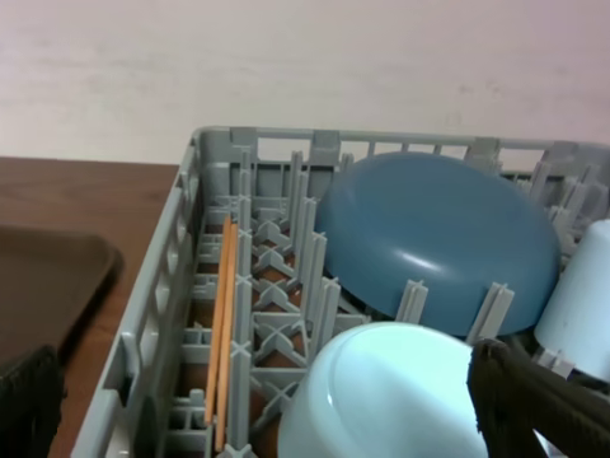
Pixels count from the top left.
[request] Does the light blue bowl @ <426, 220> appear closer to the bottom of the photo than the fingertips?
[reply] No.
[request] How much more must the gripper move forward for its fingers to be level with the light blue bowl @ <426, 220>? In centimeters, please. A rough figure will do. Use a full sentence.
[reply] Ignoring sideways offset, the light blue bowl @ <426, 220> is ahead of the fingertips along the tool axis by 20 centimeters.
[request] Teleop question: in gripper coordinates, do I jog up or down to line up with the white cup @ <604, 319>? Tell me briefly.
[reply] Move the gripper down.
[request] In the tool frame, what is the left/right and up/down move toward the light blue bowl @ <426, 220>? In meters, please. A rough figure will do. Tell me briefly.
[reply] You'd move 0.12 meters right and 0.05 meters down.
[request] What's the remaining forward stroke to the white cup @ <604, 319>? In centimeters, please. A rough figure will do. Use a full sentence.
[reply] Along the gripper's pointing direction, the white cup @ <604, 319> lies ahead of the fingertips by 12 centimeters.
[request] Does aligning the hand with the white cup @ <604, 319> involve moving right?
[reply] yes
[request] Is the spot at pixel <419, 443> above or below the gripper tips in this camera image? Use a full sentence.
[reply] The spot at pixel <419, 443> appears below the gripper tips in the camera image.
